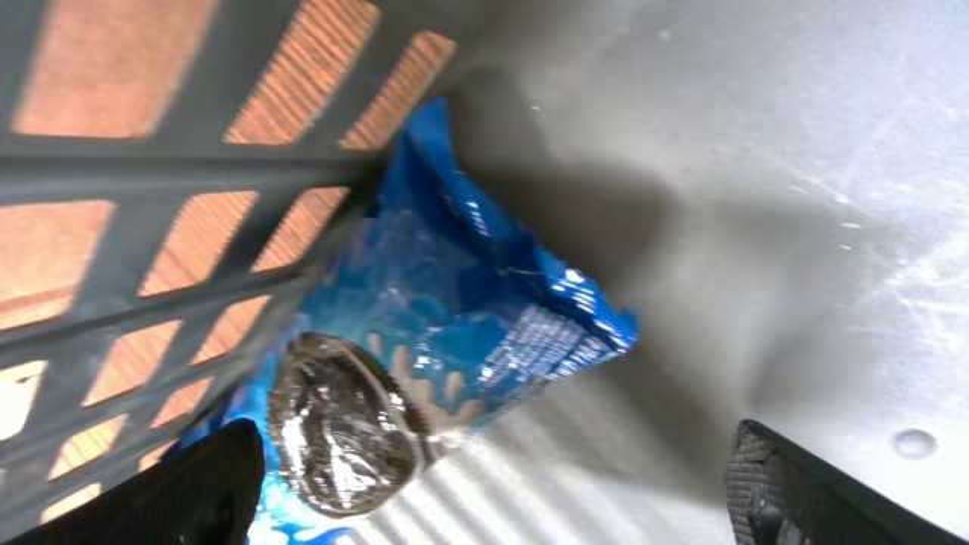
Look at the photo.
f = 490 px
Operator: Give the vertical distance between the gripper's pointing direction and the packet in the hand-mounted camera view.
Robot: The up/down offset of the packet from the tool axis, in the gripper frame, is 20 millimeters up.
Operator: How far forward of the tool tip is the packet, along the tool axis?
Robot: Counting only the direction the gripper points, the packet is ahead of the jaw tips by 15 millimeters.
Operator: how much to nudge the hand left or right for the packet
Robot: Measured left/right from the fingertips, the packet sits 7 millimeters left.
